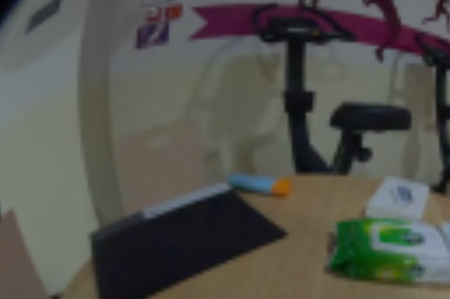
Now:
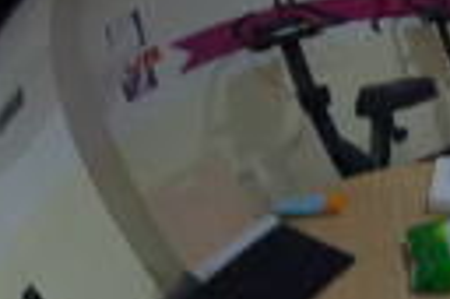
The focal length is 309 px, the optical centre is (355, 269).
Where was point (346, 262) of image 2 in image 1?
[277, 235]
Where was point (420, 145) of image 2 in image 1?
[380, 171]
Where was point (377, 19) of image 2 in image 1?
[384, 47]
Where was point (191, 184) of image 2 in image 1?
[162, 143]
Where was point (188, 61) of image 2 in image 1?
[201, 29]
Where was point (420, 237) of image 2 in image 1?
[348, 229]
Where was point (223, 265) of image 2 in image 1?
[168, 211]
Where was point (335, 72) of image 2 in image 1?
[327, 83]
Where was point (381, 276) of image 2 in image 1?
[304, 253]
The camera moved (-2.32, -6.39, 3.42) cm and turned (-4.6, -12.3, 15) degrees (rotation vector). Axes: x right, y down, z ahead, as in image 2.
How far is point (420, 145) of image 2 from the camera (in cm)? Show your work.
Match in image 1: (380, 171)
Lens distortion: too large to triangulate
Estimated depth ≈ 227.3 cm
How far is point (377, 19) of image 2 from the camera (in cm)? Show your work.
Match in image 1: (384, 47)
Lens distortion: too large to triangulate
Estimated depth ≈ 156.5 cm
